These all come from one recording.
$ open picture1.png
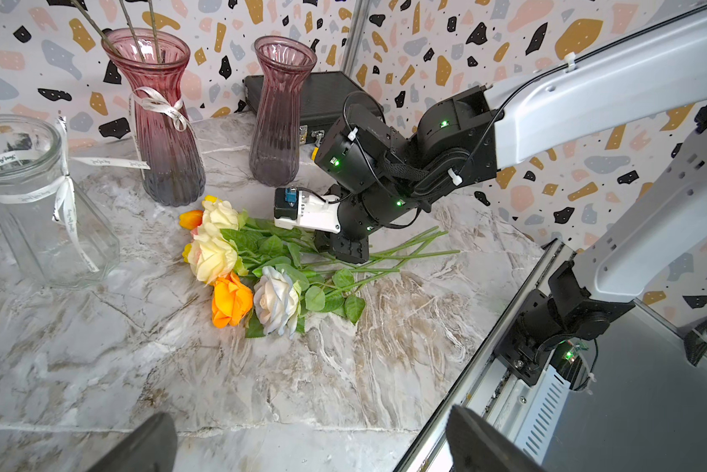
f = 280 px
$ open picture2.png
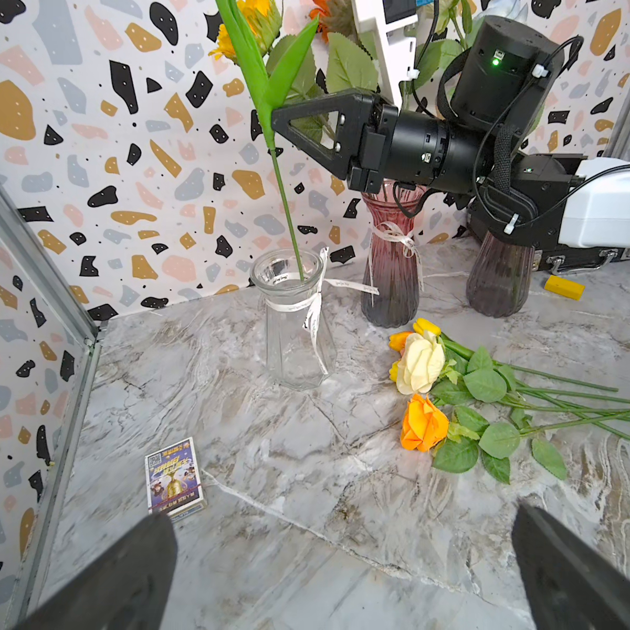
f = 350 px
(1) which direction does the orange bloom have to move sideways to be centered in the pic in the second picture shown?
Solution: Left
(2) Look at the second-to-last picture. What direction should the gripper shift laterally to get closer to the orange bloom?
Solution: Left
